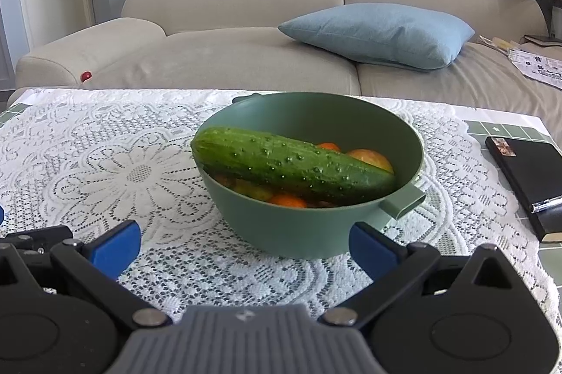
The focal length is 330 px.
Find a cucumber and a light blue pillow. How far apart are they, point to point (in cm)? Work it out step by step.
Cucumber: at (307, 170), depth: about 22.3 cm
Light blue pillow: at (381, 34), depth: about 65.0 cm
Offset across the image: about 37.4 cm
Depth offset = 65.0 - 22.3 = 42.7 cm
Straight-line distance = sqrt(offset across the image^2 + depth offset^2) = sqrt(37.4^2 + 42.7^2) = 56.8 cm
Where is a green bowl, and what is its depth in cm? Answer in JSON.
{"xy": [352, 123], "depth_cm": 33.0}
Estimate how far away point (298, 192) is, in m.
0.23
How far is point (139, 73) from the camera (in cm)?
76.2
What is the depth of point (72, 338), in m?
0.04
